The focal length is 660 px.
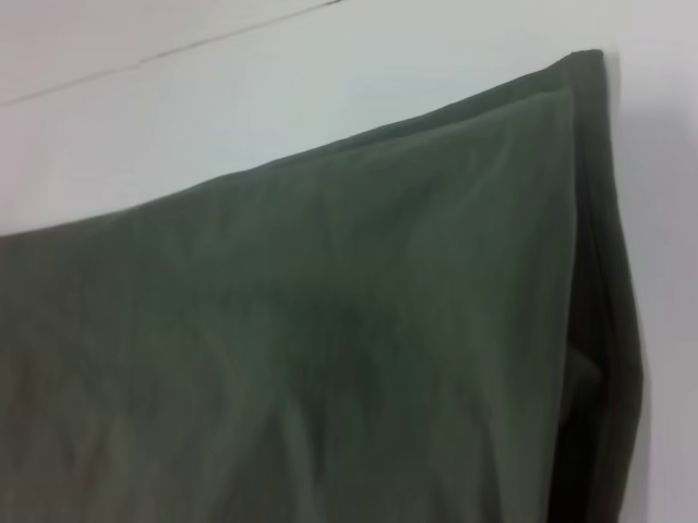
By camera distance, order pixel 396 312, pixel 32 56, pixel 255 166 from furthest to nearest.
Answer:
pixel 32 56
pixel 255 166
pixel 396 312

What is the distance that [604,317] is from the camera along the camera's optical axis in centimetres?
24.5

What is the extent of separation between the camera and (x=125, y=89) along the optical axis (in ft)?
1.597

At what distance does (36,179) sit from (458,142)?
0.346 metres

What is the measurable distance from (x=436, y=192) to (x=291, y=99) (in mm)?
134

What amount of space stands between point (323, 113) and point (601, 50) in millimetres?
149

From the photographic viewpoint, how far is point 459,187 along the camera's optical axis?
0.296 m

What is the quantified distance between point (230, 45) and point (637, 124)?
0.906ft

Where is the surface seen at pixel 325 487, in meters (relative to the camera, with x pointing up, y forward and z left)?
(-0.092, 0.274, 0.012)

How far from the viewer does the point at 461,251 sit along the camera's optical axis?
0.917ft

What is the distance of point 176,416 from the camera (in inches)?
13.02

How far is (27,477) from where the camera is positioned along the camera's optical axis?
0.369 meters

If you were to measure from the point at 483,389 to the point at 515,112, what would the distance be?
125 millimetres

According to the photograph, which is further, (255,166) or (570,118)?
(255,166)

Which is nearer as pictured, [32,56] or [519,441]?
[519,441]

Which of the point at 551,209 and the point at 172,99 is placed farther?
the point at 172,99

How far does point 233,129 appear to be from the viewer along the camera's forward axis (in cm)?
40.7

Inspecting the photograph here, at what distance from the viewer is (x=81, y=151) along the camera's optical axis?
1.588 ft

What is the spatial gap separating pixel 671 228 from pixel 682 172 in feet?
0.077

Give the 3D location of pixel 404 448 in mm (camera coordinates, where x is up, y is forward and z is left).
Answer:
(-73, 263, -19)

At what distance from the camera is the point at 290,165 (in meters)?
0.363

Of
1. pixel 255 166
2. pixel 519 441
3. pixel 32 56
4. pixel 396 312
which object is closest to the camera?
pixel 519 441

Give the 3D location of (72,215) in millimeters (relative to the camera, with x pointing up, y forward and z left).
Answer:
(33, 456, 194)
